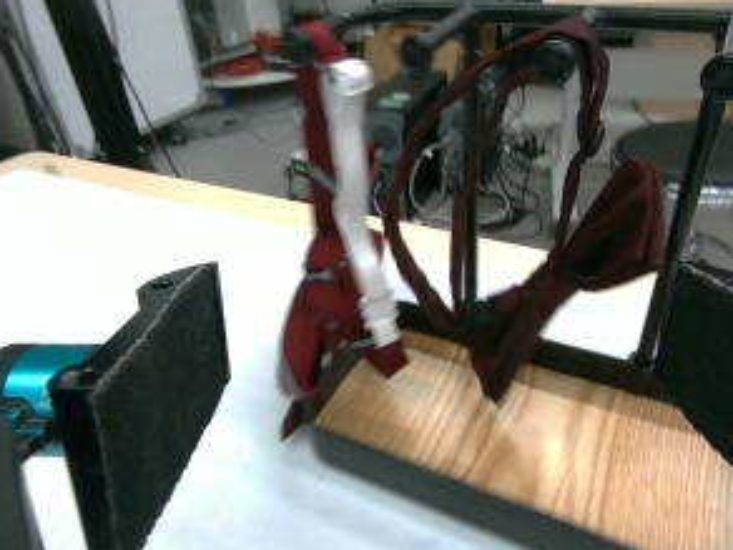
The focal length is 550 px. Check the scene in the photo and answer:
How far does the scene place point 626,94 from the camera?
1.627 m

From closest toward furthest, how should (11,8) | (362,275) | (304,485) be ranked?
(362,275), (304,485), (11,8)

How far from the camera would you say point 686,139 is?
1041mm

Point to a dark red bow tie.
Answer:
(591, 254)

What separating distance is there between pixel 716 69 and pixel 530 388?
0.186 metres

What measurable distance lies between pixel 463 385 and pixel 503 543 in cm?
8.2

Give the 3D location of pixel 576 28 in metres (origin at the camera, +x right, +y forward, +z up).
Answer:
(0.065, 0.167, 0.077)

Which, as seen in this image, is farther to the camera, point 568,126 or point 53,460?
point 568,126

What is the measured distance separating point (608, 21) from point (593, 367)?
0.548 ft

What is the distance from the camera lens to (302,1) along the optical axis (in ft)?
10.590

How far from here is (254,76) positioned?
2.695 meters

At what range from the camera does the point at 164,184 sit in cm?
59.4

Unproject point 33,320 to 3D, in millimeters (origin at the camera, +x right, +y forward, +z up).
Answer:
(-231, 385, -31)

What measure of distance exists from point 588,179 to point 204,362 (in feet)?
6.304

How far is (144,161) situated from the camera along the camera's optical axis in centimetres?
144.1

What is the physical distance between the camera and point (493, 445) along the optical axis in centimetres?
25.7

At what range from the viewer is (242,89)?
297.9 cm

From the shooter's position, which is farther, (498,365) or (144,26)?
(144,26)

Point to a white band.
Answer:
(357, 202)
